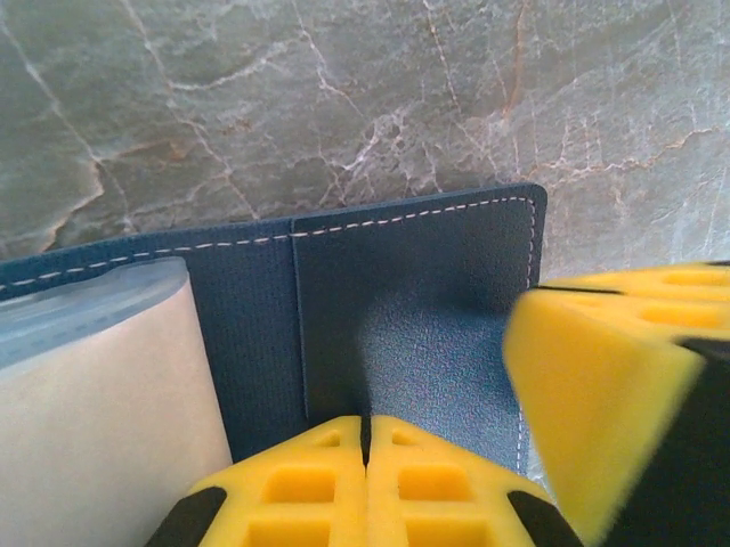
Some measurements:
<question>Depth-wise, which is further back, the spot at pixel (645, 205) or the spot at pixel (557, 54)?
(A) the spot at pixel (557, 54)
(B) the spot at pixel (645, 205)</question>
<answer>B</answer>
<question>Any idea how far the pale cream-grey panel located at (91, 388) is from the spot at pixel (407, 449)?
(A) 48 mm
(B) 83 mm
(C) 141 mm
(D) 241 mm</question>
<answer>A</answer>
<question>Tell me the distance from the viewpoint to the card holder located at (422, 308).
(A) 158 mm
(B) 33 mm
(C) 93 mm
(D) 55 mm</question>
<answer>C</answer>
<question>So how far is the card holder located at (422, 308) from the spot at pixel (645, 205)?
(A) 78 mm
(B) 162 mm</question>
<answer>A</answer>
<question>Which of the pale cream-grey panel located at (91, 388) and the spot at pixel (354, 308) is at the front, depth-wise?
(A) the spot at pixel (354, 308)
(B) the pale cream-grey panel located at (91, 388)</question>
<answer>B</answer>
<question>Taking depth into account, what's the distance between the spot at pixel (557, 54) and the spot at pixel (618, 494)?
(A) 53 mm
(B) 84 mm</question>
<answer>B</answer>
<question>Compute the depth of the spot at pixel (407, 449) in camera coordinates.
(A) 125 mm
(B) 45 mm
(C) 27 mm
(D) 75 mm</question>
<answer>D</answer>
